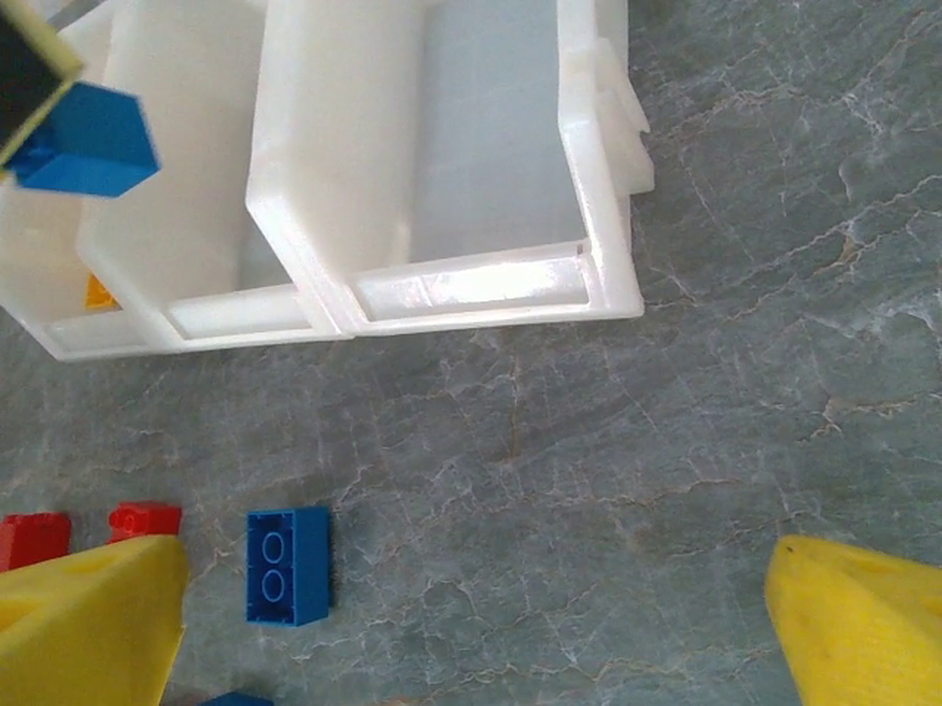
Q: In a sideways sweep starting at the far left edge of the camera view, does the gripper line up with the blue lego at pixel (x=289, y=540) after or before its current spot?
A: before
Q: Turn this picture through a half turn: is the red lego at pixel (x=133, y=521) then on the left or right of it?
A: right
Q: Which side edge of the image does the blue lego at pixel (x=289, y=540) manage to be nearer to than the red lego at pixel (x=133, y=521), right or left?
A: right
